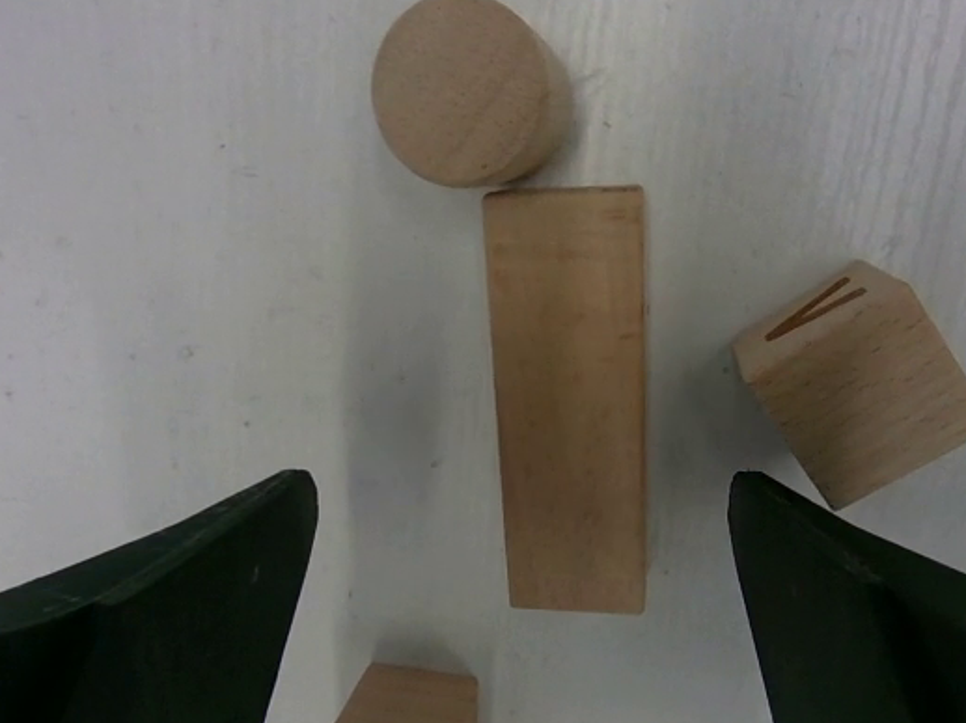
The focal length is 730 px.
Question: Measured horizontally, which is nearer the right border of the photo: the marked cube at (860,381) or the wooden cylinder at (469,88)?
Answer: the marked cube

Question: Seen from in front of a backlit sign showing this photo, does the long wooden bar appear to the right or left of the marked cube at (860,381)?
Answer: left

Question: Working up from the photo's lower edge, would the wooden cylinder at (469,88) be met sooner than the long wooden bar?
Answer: no

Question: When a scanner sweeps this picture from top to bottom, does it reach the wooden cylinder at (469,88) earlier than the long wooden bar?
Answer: yes

